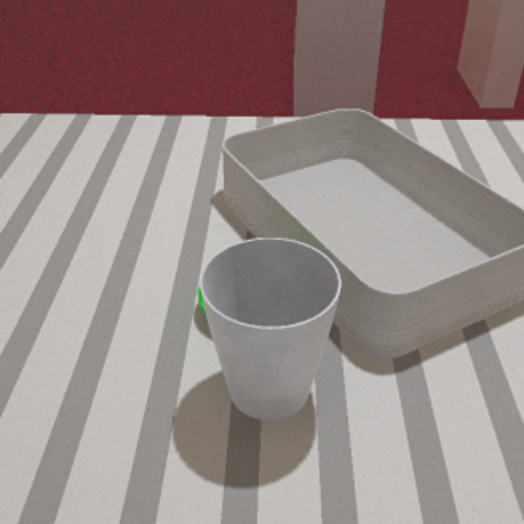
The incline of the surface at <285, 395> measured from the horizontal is 80 deg.
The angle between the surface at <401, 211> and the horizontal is 0 deg.
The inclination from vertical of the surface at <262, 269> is 8 deg.
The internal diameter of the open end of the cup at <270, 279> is 8.5 cm.
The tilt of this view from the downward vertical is 52 deg.
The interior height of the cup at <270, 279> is 9.8 cm.
